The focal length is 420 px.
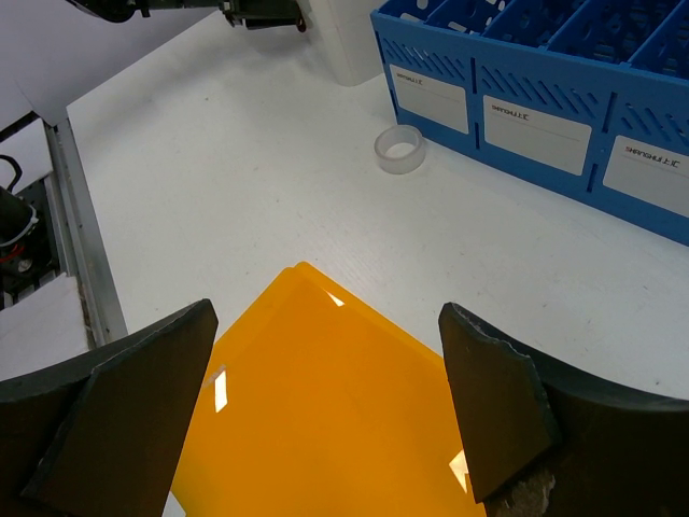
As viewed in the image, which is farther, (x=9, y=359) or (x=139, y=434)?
(x=9, y=359)

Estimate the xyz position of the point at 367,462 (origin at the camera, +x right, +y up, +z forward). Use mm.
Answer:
(16, -136, 290)

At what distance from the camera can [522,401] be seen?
0.08 meters

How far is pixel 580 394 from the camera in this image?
0.231 feet

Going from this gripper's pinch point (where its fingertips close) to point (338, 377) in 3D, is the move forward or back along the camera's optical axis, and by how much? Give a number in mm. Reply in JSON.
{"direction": "forward", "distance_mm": 180}

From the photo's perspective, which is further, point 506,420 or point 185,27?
point 185,27

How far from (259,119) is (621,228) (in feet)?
1.40

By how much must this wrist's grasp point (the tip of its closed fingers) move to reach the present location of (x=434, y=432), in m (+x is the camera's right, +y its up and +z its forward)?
(0.068, -0.098, 0.138)

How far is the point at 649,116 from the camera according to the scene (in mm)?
253

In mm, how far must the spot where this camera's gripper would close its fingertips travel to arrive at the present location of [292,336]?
220

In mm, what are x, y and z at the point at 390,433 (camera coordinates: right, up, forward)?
(32, -119, 296)

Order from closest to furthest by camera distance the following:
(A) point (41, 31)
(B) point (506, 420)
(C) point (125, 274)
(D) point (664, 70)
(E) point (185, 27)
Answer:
(B) point (506, 420) < (D) point (664, 70) < (C) point (125, 274) < (A) point (41, 31) < (E) point (185, 27)

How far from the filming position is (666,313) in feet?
0.94

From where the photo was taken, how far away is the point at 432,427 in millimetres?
290

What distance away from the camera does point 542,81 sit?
288mm

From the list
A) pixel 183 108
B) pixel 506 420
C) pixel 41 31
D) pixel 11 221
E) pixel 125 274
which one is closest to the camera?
pixel 506 420

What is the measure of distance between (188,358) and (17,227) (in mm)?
555

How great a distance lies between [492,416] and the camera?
10.0 centimetres

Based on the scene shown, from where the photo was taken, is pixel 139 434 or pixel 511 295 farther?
pixel 511 295

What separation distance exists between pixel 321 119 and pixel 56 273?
1.225 feet

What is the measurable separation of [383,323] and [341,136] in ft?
0.79

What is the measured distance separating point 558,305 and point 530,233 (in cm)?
6.8

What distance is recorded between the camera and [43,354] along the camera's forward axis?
43.7cm

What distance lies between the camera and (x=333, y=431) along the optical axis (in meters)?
0.31

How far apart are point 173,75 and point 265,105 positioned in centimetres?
23.5

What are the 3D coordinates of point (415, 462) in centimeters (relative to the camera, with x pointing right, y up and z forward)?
(4.7, -13.3, 28.1)

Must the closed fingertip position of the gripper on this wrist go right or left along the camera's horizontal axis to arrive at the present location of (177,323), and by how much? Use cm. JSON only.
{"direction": "left", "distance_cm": 4.1}
